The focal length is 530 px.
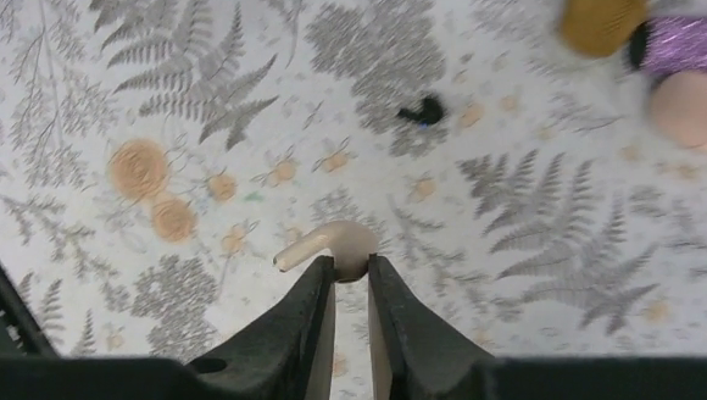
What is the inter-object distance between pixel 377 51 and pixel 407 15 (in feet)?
0.106

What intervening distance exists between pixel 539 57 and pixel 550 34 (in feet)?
0.057

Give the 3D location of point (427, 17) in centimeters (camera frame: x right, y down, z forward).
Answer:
(5.0, -12.3, 35.6)

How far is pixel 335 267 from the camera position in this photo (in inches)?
5.70

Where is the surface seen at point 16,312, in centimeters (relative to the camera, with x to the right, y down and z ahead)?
(-22.9, 7.6, 35.5)

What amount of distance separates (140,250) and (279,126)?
0.126 m

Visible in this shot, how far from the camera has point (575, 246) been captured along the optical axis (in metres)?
0.356

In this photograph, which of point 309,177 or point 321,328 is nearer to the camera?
point 321,328

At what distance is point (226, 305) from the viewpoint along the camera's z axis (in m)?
0.354

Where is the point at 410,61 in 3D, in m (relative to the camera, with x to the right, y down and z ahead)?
(0.038, -0.093, 0.356)

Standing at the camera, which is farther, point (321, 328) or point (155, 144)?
point (155, 144)

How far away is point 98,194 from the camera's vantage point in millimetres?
354

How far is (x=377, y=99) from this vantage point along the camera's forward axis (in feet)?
1.166

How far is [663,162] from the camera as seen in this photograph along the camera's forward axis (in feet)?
1.168

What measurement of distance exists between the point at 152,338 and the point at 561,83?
0.325m

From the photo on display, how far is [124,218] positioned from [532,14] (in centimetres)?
30.8

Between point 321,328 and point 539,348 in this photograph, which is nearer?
point 321,328

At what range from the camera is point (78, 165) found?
0.354 meters

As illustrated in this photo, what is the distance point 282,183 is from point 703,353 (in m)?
0.309

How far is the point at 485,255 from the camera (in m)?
0.355

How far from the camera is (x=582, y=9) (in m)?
0.323
